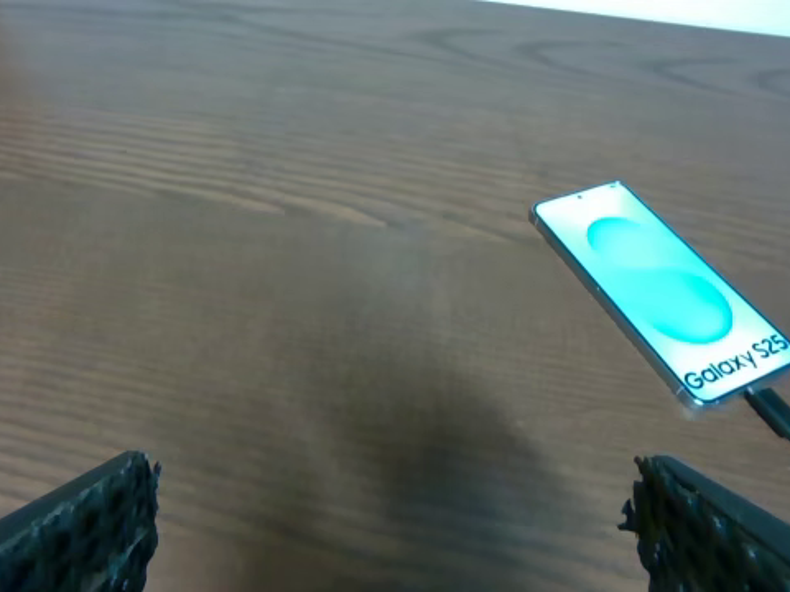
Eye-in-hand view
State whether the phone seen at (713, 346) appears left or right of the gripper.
right
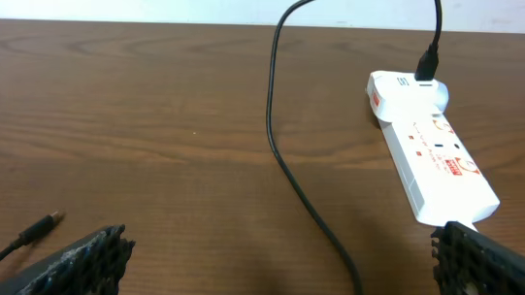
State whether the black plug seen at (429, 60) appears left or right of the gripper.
right
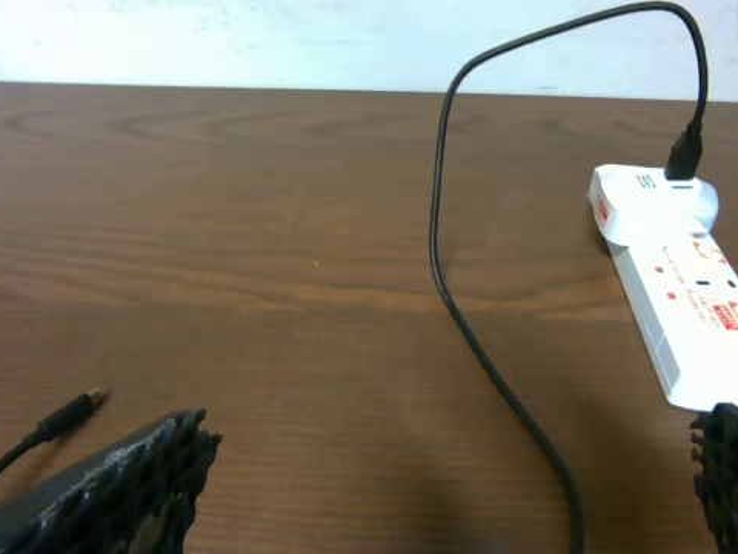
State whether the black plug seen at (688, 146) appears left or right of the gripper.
right
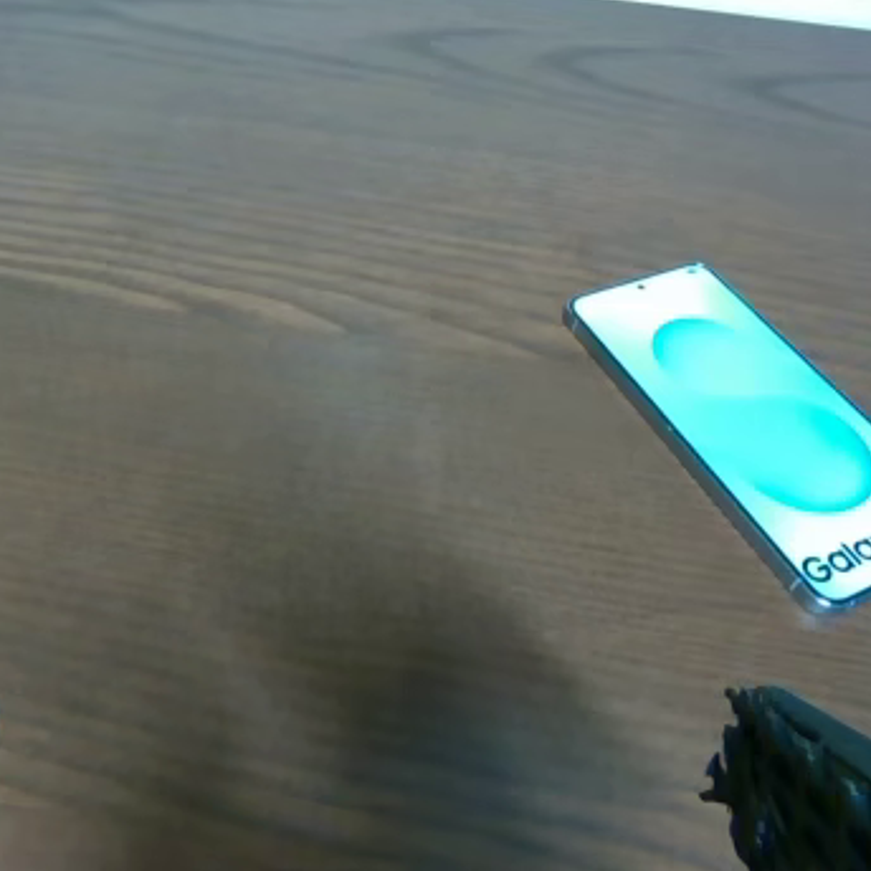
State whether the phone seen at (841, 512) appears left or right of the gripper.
right
